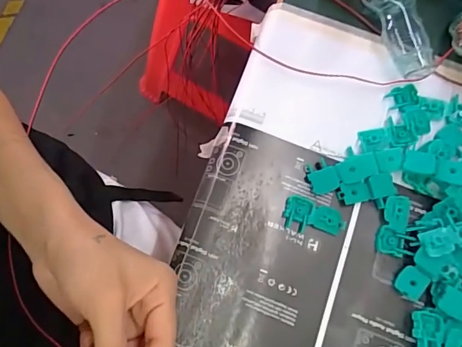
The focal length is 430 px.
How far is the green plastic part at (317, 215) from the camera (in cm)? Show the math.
Edges: (284, 207), (342, 229)
Physical span ≈ 4.8 cm
Span in the image = √((342 − 284)² + (229 − 207)²) = 62 px
Depth = focal length × physical span ÷ span in the image = 430 × 4.8 ÷ 62 = 33.3 cm
